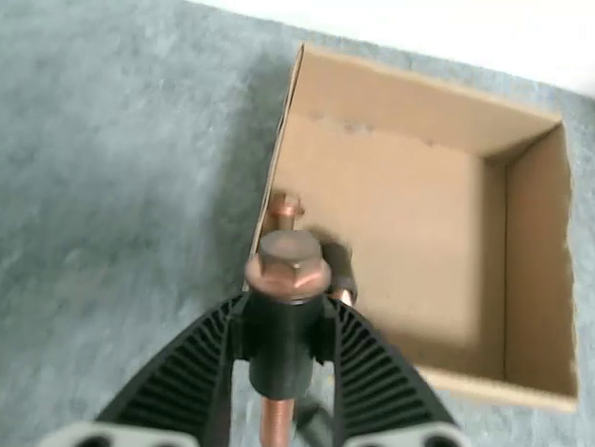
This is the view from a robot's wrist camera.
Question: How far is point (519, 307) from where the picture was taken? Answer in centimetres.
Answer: 24.7 cm

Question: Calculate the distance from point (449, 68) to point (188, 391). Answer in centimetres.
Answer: 31.3 cm

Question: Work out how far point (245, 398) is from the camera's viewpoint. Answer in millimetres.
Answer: 219 mm

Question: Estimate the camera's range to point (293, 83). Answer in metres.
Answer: 0.241 m

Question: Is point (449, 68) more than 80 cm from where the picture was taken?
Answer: No

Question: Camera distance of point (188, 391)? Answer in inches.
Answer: 3.4 in

